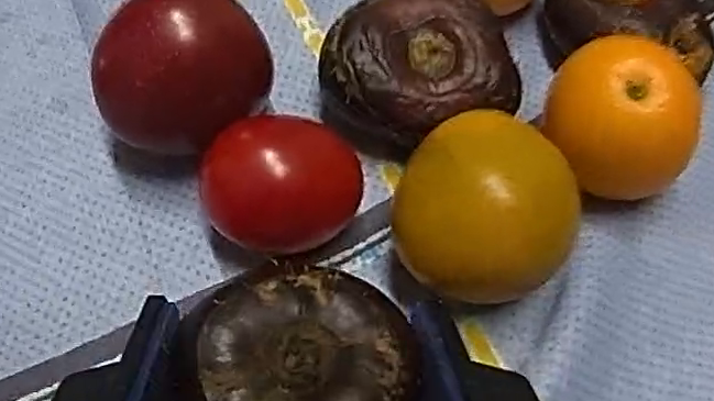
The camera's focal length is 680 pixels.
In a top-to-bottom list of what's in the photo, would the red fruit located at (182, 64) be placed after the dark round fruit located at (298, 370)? No
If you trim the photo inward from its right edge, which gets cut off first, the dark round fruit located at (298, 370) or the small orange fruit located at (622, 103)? The small orange fruit
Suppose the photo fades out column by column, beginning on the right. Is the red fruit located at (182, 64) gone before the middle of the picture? No
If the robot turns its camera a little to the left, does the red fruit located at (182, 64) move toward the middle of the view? Yes
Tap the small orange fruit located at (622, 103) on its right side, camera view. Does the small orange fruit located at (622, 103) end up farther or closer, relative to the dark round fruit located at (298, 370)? Closer
